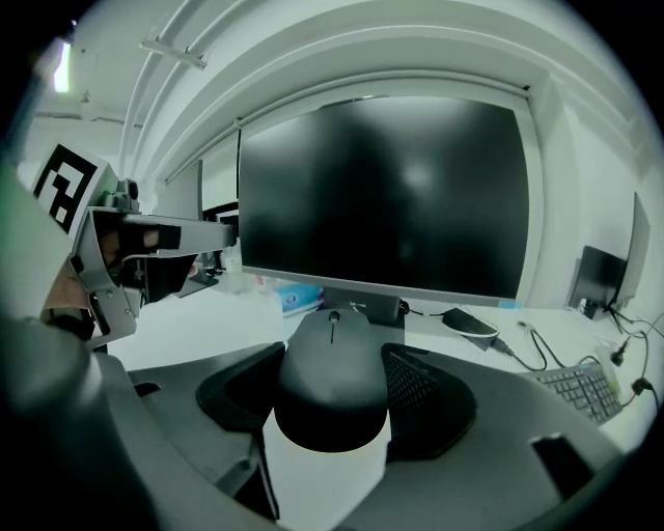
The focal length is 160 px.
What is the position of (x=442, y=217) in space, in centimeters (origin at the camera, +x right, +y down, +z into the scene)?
(14.4, -6.5, 17.7)

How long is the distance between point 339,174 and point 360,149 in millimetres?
48

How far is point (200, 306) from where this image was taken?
386 mm

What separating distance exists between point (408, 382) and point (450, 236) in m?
0.19

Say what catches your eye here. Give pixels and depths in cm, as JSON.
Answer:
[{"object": "mouse", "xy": [333, 373], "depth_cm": 6.7}]

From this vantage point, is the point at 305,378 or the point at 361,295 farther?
the point at 361,295

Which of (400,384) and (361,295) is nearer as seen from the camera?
(400,384)

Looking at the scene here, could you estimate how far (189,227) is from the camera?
0.10 m

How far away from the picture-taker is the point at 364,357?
7.9 cm

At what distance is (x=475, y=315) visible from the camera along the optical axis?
0.30 m

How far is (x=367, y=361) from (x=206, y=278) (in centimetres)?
70.5

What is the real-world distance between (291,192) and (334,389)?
27.6cm

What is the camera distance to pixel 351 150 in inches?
7.93

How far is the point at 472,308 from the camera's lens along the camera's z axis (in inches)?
13.26

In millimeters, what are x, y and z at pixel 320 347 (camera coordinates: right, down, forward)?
(-7, 45, 81)

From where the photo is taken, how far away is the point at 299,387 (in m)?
0.06

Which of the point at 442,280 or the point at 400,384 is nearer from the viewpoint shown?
the point at 400,384

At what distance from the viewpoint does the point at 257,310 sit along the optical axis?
38.8cm
